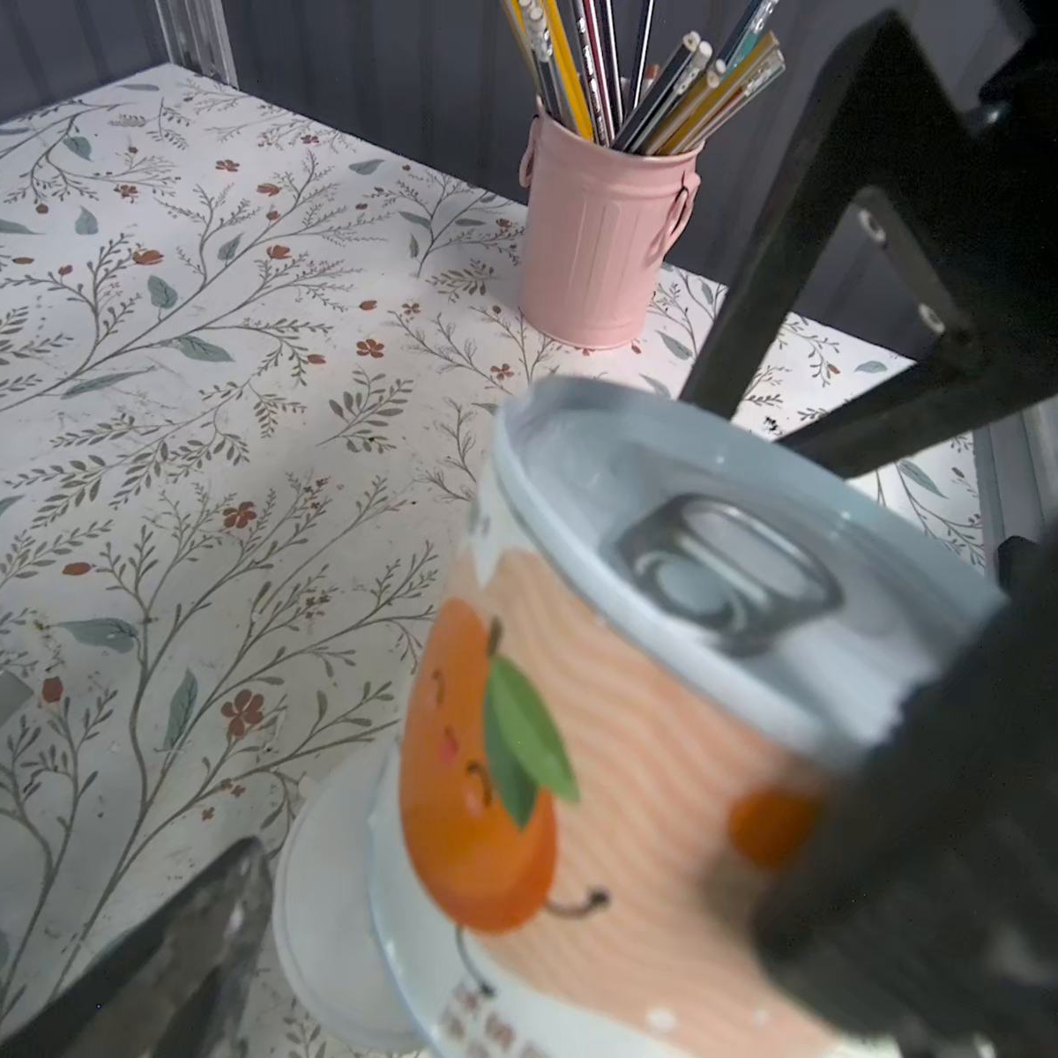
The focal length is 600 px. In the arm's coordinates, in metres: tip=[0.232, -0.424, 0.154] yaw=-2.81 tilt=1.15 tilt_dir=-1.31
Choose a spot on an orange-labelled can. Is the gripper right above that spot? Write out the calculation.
Orange-labelled can: pixel (594, 733)
Spot straight below the gripper: (557, 872)
Error right in the image ≈ -0.007 m (as if seen from straight overhead; perspective puts the point's pixel right of the landing spot)
Error up in the image ≈ -0.001 m
Image right, in the arm's axes = (cos(yaw), sin(yaw)) = (cos(-2.81), sin(-2.81)) = (-0.946, -0.326)
Image up, in the arm's axes = (-sin(yaw), cos(yaw)) = (0.326, -0.946)
Move = error right × image right + error up × image up = -0.007 × (-0.946, -0.326) + (-0.001) × (0.326, -0.946) = (0.006, 0.003) m
New position = tip + move = (0.232, -0.424) + (0.006, 0.003) = (0.238, -0.421) m
Distance to move = √(0.006² + 0.003²) = 0.007 m
Lined up (within 0.02 m)? 0.007 < 0.02, so yes
